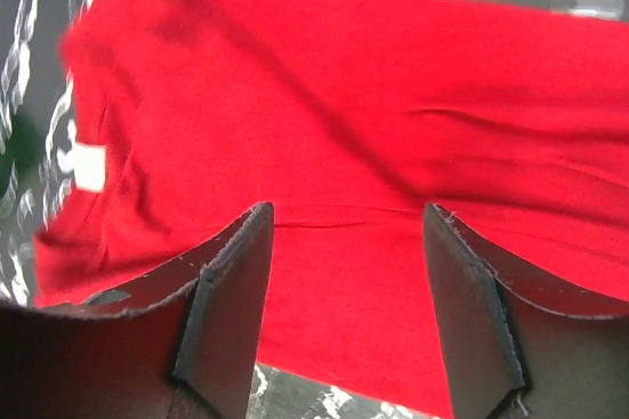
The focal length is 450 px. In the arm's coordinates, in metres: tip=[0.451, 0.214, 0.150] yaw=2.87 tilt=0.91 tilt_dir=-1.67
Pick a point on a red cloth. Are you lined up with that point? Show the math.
Red cloth: at (345, 99)
Spot straight below the gripper: (394, 191)
Gap right in the picture ≈ -0.030 m
Gap up in the picture ≈ 0.056 m
Picture right, in the arm's axes = (cos(yaw), sin(yaw)) = (cos(2.87), sin(2.87)) = (-0.963, 0.268)
Picture up, in the arm's axes = (-sin(yaw), cos(yaw)) = (-0.268, -0.963)
Move = gap right · picture right + gap up · picture up = -0.030 · (-0.963, 0.268) + 0.056 · (-0.268, -0.963) = (0.014, -0.062) m
New position = tip + move = (0.451, 0.214) + (0.014, -0.062) = (0.465, 0.152) m
Length of the move = √(0.014² + (-0.062)²) = 0.064 m
Lined up (within 0.02 m)? 0.064 ≥ 0.02, so no
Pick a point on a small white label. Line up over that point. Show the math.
Small white label: at (89, 156)
Spot straight below the gripper: (394, 191)
Gap right in the picture ≈ -0.219 m
Gap up in the picture ≈ 0.024 m
Picture right, in the arm's axes = (cos(yaw), sin(yaw)) = (cos(2.87), sin(2.87)) = (-0.963, 0.268)
Picture up, in the arm's axes = (-sin(yaw), cos(yaw)) = (-0.268, -0.963)
Move = gap right · picture right + gap up · picture up = -0.219 · (-0.963, 0.268) + 0.024 · (-0.268, -0.963) = (0.204, -0.082) m
New position = tip + move = (0.451, 0.214) + (0.204, -0.082) = (0.655, 0.132) m
Length of the move = √(0.204² + (-0.082)²) = 0.220 m
Lined up before the move (within 0.02 m)? 0.220 ≥ 0.02, so no
